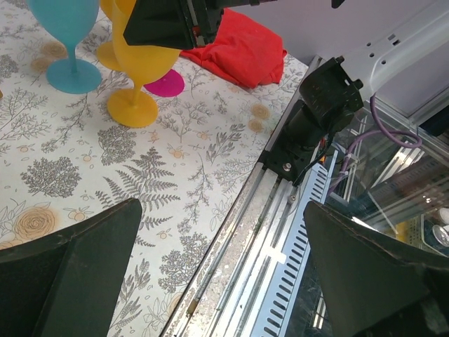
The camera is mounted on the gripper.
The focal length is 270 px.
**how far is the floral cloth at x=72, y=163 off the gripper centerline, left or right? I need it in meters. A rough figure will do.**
0.19 m to the left.

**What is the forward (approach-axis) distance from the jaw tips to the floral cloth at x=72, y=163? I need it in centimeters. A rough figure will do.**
15 cm.

